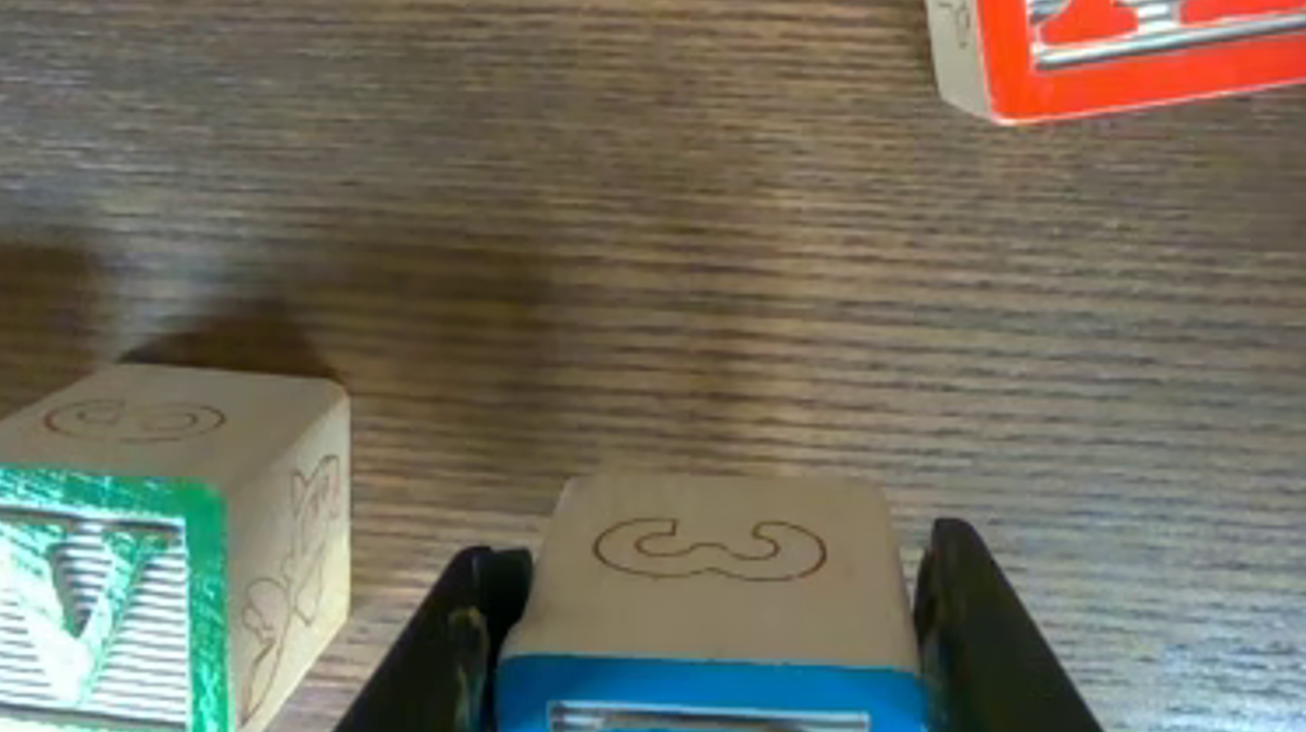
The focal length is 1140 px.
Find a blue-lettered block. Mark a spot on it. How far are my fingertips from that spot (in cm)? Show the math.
Where the fingertips would meet: pixel (681, 614), depth ≈ 9.5 cm
Blue-lettered block: pixel (709, 688), depth ≈ 7.7 cm
Forward = object depth − fingertip depth = 7.7 − 9.5 = -1.8 cm
Right of the fingertips ≈ 0.2 cm
Down from the fingertips ≈ -0.1 cm
Total distance = √(forward² + right² + down²) = √((-1.8)² + 0.2² + (-0.1)²) = 1.8 cm
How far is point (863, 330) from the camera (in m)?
0.126
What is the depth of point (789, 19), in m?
0.122
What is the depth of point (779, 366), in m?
0.127
